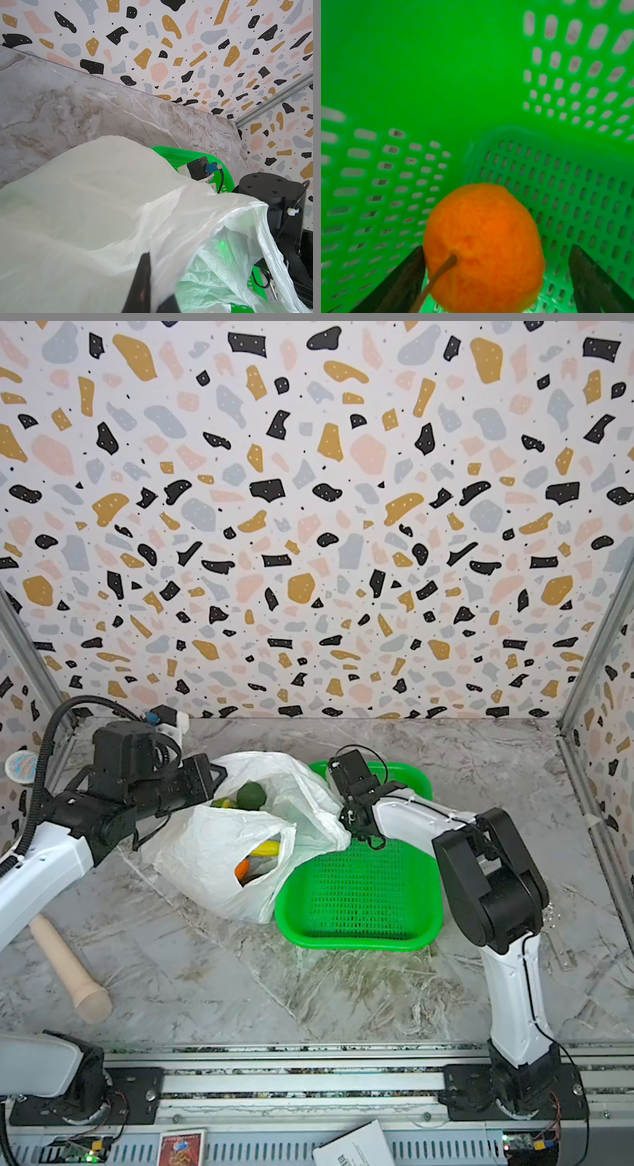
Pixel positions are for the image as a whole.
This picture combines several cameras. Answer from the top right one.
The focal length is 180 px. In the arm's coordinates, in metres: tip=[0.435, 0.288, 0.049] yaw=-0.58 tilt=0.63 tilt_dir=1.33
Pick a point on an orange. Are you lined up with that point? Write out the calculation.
Orange: at (483, 249)
Spot straight below the gripper: (495, 255)
Gap right in the image ≈ -0.002 m
Gap up in the image ≈ 0.010 m
Image right, in the arm's axes = (cos(yaw), sin(yaw)) = (cos(-0.58), sin(-0.58)) = (0.836, -0.548)
Image up, in the arm's axes = (-sin(yaw), cos(yaw)) = (0.548, 0.836)
Move = gap right · image right + gap up · image up = -0.002 · (0.836, -0.548) + 0.010 · (0.548, 0.836) = (0.004, 0.009) m
Target = tip + move = (0.435, 0.288) + (0.004, 0.009) = (0.439, 0.297) m
Length of the move = √(0.004² + 0.009²) = 0.010 m
Lined up (within 0.02 m)? 0.010 < 0.02, so yes
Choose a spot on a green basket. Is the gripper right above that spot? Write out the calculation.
Green basket: at (630, 81)
Spot straight below the gripper: (495, 255)
Gap right in the image ≈ 0.061 m
Gap up in the image ≈ 0.076 m
Image right, in the arm's axes = (cos(yaw), sin(yaw)) = (cos(-0.58), sin(-0.58)) = (0.836, -0.548)
Image up, in the arm's axes = (-sin(yaw), cos(yaw)) = (0.548, 0.836)
Move = gap right · image right + gap up · image up = 0.061 · (0.836, -0.548) + 0.076 · (0.548, 0.836) = (0.093, 0.030) m
Target = tip + move = (0.435, 0.288) + (0.093, 0.030) = (0.528, 0.318) m
Length of the move = √(0.093² + 0.030²) = 0.098 m
Lined up (within 0.02 m)? 0.098 ≥ 0.02, so no
